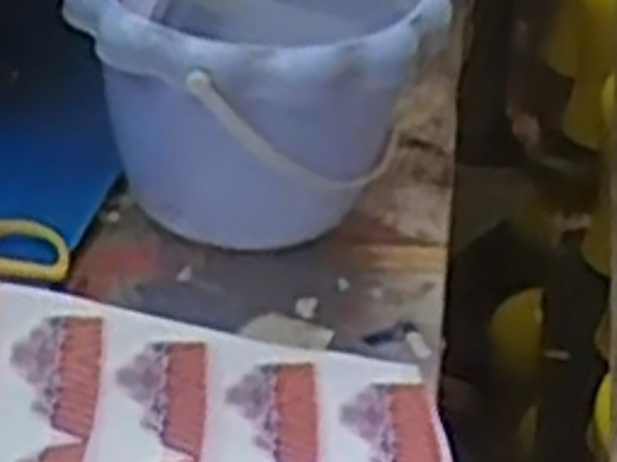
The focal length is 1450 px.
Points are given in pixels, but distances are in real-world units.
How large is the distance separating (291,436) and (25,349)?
4.32 inches

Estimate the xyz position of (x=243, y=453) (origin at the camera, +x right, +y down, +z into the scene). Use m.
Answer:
(-0.024, 0.083, 0.535)

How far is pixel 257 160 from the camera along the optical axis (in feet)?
1.87

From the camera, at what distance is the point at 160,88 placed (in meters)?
0.56

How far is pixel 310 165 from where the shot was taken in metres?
0.58

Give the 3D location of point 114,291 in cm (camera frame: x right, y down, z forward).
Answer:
(-8.1, 2.5, 60.1)

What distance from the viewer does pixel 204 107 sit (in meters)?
0.55

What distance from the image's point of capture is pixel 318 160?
0.58 m

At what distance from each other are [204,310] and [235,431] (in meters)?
0.07

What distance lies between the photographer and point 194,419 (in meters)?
0.55

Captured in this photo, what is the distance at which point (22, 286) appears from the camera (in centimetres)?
58.0

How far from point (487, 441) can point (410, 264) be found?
68.7 cm

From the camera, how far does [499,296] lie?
125.7 centimetres

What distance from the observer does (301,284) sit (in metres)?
0.62

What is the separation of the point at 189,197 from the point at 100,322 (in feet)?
0.23

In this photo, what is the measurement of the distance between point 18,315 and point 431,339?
169mm

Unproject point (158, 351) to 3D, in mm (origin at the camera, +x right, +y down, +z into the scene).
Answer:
(-59, 48, 570)
